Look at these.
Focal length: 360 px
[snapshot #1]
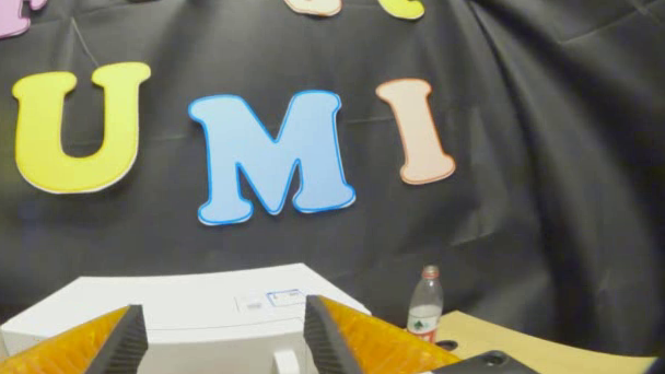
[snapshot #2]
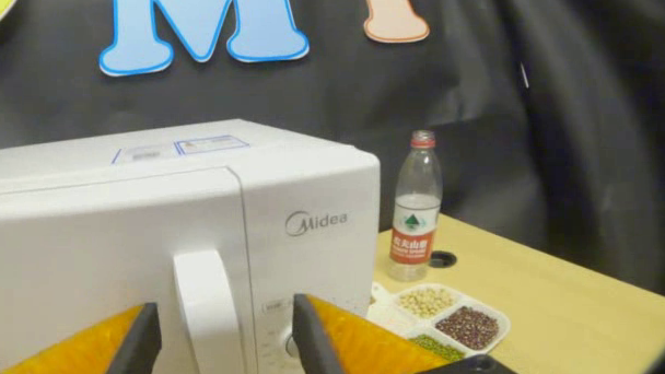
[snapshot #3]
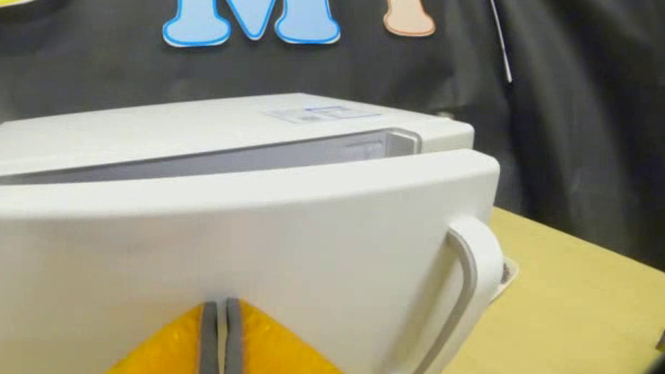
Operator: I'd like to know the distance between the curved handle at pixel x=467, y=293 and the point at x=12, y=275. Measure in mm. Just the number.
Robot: 216
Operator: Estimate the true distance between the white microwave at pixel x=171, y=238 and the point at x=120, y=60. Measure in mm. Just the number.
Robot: 449
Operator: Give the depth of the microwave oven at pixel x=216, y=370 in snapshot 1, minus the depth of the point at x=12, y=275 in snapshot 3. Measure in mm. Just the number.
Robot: 219
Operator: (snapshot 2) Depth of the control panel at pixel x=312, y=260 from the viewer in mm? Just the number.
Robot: 178
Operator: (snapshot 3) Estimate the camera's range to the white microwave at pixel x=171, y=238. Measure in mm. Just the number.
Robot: 121
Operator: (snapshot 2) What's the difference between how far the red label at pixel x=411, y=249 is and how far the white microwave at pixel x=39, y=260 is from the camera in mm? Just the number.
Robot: 366
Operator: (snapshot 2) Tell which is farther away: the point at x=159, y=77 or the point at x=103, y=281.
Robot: point at x=159, y=77
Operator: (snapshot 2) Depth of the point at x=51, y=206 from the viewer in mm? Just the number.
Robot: 112
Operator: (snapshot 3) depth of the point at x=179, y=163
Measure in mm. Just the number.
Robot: 165
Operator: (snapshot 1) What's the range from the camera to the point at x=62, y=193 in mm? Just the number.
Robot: 556
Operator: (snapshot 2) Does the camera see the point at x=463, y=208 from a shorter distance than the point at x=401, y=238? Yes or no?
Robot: no
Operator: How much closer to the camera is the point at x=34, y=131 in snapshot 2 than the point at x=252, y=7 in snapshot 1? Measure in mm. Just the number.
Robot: 449
